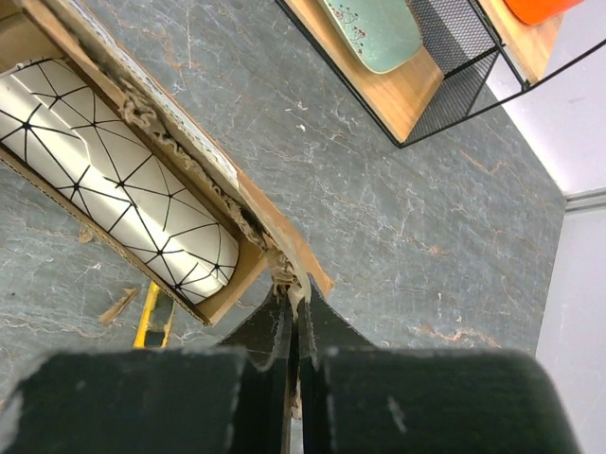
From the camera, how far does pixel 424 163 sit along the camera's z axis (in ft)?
1.60

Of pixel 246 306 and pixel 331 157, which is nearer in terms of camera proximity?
pixel 246 306

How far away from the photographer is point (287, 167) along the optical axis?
36.9cm

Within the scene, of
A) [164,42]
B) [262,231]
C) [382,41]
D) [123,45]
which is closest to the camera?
[262,231]

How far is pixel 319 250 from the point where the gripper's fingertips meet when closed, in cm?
22.5

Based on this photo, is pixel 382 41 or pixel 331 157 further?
pixel 382 41

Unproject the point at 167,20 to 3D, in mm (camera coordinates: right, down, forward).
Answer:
(-119, -184, 325)

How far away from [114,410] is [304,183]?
0.35 metres

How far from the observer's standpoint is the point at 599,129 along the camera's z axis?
60.9 centimetres

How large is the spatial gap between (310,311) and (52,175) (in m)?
0.17

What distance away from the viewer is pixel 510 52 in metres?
0.32

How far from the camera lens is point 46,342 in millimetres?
243

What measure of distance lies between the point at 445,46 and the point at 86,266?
0.57 m

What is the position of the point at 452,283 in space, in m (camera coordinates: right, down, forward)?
(0.196, 0.072, 0.480)

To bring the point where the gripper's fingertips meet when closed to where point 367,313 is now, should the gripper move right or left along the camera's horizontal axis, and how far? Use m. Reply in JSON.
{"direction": "right", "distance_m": 0.073}

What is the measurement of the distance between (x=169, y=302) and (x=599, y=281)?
2.175ft

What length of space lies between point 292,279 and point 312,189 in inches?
10.46

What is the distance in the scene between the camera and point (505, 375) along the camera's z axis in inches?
1.29

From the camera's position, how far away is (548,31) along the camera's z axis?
1.163 feet

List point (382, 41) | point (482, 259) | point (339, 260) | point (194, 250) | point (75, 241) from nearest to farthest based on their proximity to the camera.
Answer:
1. point (194, 250)
2. point (75, 241)
3. point (339, 260)
4. point (382, 41)
5. point (482, 259)

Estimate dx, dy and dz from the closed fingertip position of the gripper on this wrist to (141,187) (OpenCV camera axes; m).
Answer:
(-0.086, -0.043, 0.054)

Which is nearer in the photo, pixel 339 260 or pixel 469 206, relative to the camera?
pixel 339 260

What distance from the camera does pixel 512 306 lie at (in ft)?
1.80

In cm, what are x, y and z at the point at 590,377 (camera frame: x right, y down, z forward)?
(40.8, 21.2, 51.7)

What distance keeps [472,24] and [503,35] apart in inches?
11.89

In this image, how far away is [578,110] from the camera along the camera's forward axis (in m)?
0.60

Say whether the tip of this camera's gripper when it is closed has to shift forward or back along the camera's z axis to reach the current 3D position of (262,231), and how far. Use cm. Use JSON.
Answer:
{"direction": "back", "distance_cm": 3.0}
